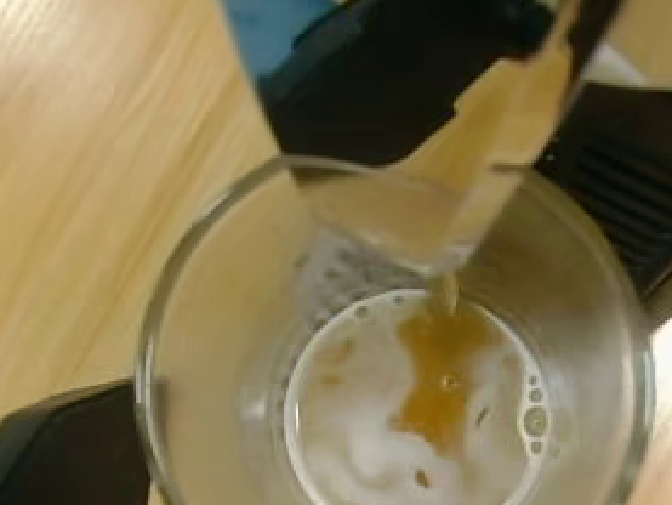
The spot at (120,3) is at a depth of 0.26 metres.
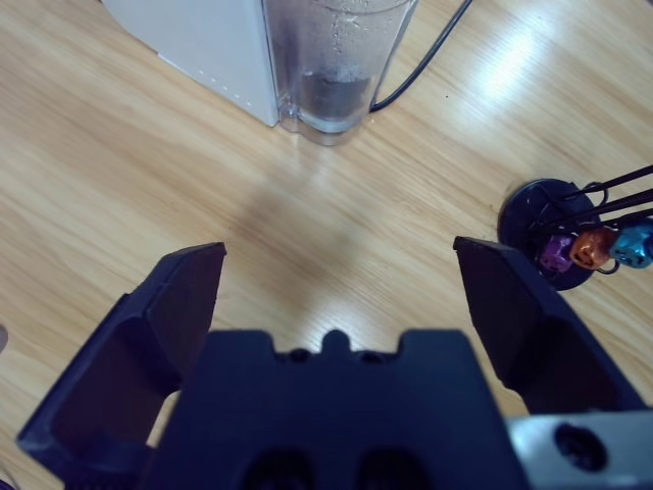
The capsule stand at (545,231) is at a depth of 0.28 metres.
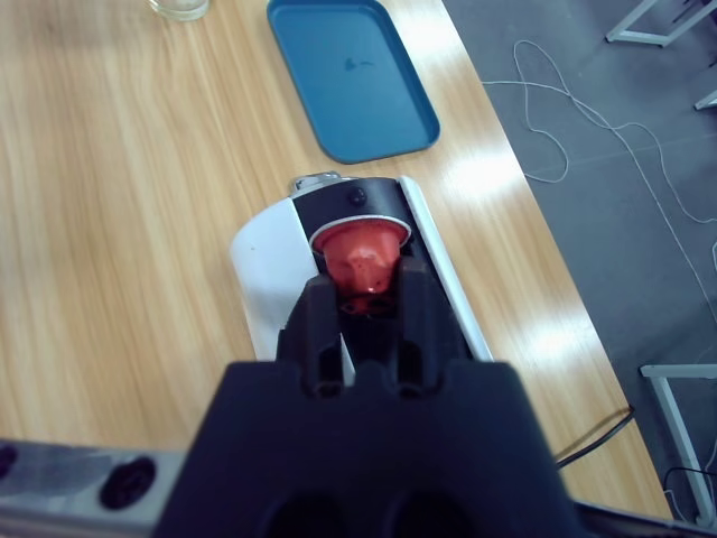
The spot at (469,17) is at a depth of 1.71 metres.
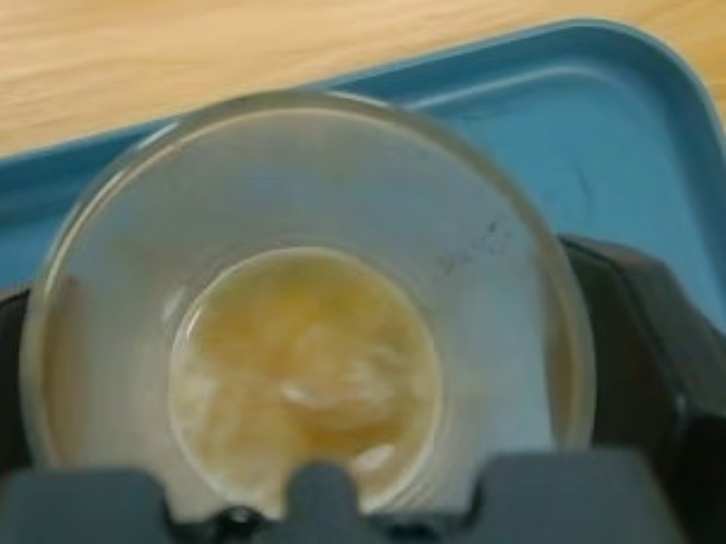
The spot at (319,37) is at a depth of 0.21 metres.
